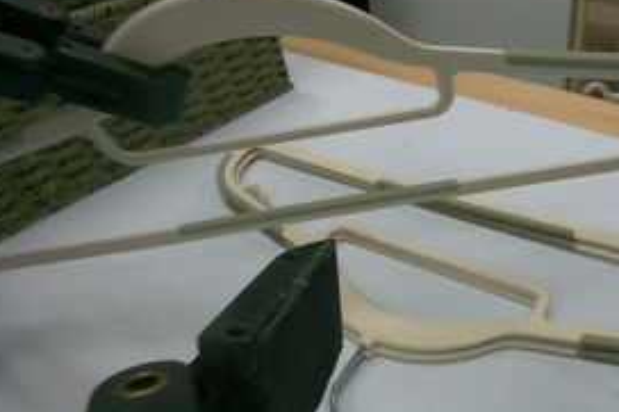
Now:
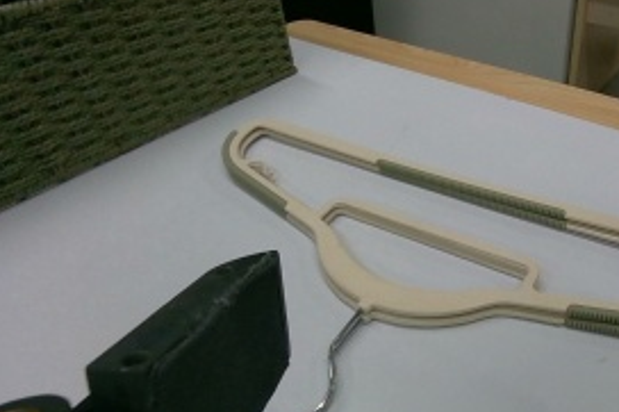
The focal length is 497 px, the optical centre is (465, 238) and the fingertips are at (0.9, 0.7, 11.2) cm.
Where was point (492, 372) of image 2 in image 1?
[504, 410]
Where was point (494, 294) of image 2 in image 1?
[504, 325]
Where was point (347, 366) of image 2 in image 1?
[350, 407]
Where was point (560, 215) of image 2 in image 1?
[570, 235]
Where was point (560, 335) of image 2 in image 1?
[575, 368]
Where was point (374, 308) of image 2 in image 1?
[377, 343]
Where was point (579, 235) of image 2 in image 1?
[589, 256]
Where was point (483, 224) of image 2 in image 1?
[490, 247]
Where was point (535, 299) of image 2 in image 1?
[547, 329]
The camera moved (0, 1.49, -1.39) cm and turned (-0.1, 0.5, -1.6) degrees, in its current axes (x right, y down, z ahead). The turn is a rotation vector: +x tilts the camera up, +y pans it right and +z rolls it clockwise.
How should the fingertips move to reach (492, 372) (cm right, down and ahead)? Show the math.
Match in image 1: (504, 410)
Lens distortion: small
Corrected for the turn = (504, 410) rotated by (0.1, -0.5, 1.6) degrees = (495, 410)
Parallax in y = 410 - 372 = 38 px
Pixels from centre = 410 - 238 = 172 px
Depth = (focal length * move down - pixels from centre * move ahead) / parallax = (497 * 1.49 - 172 * (-1.39)) / 38 = (740.53 - (-239.08)) / 38 = 979.61 / 38 = 25.8 cm
Right of the camera = (x - centre x) * depth / focal length = (492 - 465) * 25.8 / 497 = 1.4 cm
Down from the camera = (y - centre y) * depth / focal length = (372 - 238) * 25.8 / 497 = 7.0 cm
Offset = (right, down, depth) - fingertips = (1.4, 7.0, 25.8) - (0.9, 0.7, 11.2) = (0.5, 6.3, 14.6) cm
Between the fingers? no
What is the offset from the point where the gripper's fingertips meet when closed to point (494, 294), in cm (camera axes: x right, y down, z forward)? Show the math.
Match in image 1: (504, 325)
Lens distortion: small
Corrected for the turn = (504, 325) rotated by (0.1, -0.5, 1.6) degrees = (497, 325)
Parallax in y = 325 - 294 = 31 px
Pixels from centre = 325 - 238 = 87 px
Depth = (focal length * move down - pixels from centre * move ahead) / parallax = (497 * 1.49 - 87 * (-1.39)) / 31 = (740.53 - (-120.93)) / 31 = 861.46 / 31 = 27.8 cm
Right of the camera = (x - centre x) * depth / focal length = (494 - 465) * 27.8 / 497 = 1.6 cm
Down from the camera = (y - centre y) * depth / focal length = (294 - 238) * 27.8 / 497 = 3.1 cm
Offset = (right, down, depth) - fingertips = (1.6, 3.1, 27.8) - (0.9, 0.7, 11.2) = (0.7, 2.4, 16.6) cm
Between the fingers? no
